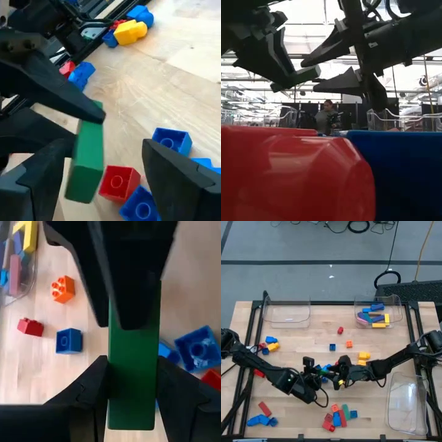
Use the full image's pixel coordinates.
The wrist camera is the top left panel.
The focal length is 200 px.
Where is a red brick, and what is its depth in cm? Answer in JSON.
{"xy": [115, 183], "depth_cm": 20.2}
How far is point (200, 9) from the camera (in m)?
0.331
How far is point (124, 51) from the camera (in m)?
0.397
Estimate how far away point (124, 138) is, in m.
0.257
